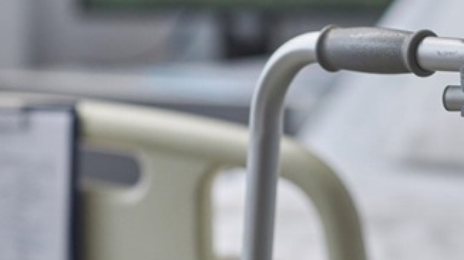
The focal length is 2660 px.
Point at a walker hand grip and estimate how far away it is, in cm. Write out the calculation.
Position in the image: (370, 50)
Opposite edges: (316, 47), (433, 73)
Size in the image = sqrt((433 - 316)^2 + (73 - 47)^2) = 120 px
Real size ≈ 10.3 cm
Depth = focal length * real size / size in the image = 2660 * 10.3 / 120 = 228.3 cm
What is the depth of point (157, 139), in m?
2.867
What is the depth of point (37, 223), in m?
2.864
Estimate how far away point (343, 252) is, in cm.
271.9
